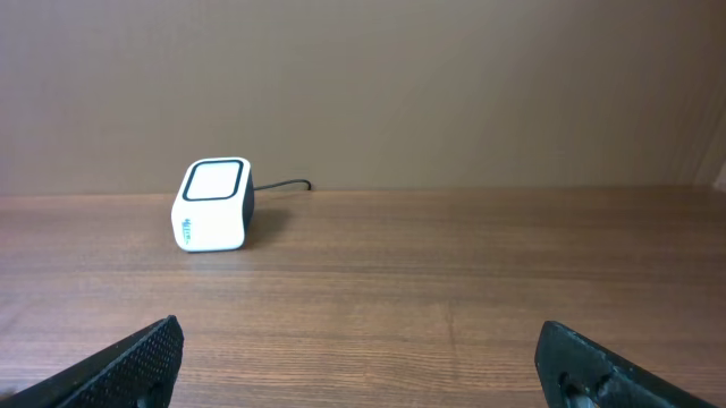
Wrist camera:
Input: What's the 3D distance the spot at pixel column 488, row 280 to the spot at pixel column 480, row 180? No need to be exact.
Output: ~26 centimeters
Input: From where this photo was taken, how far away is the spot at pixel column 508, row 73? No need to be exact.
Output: ~54 centimeters
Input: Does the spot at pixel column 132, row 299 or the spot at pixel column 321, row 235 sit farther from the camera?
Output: the spot at pixel column 321, row 235
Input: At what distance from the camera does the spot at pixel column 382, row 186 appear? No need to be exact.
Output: ~64 centimeters
